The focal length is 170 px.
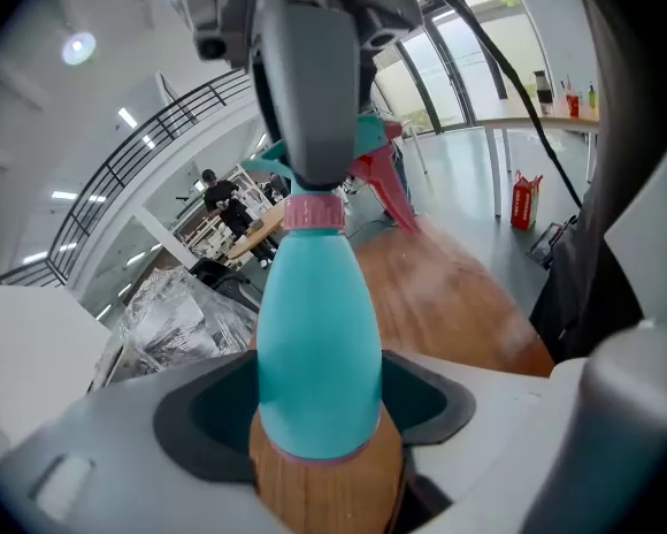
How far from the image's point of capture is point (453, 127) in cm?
252.6

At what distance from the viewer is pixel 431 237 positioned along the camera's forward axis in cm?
37.3

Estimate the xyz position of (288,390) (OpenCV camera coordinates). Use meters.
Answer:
(-0.019, 0.054, 0.064)

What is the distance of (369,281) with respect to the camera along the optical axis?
1.276 ft

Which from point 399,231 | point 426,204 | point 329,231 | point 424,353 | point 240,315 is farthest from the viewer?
point 426,204

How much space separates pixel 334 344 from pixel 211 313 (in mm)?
664

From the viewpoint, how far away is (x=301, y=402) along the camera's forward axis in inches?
2.49

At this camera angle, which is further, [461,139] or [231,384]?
[461,139]

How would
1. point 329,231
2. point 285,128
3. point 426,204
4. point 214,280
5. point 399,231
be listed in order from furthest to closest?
point 426,204 > point 214,280 > point 399,231 > point 329,231 > point 285,128

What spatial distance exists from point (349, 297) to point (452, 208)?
178.1 centimetres

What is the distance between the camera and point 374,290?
0.36 metres

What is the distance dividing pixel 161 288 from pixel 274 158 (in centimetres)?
64.4

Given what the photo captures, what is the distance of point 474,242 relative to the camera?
3.478 ft

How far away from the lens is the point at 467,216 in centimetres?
123.1

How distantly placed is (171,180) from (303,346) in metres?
4.13

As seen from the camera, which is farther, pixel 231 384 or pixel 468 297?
pixel 468 297

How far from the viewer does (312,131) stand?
0.160 ft

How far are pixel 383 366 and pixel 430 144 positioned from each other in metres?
3.89

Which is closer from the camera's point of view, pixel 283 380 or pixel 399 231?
pixel 283 380

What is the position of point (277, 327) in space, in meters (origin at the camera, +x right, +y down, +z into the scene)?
(-0.023, 0.026, 0.069)

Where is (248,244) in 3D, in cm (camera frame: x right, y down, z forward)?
(-69.5, -18.6, 132.8)

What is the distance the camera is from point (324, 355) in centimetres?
6.5

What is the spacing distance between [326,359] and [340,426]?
36 millimetres
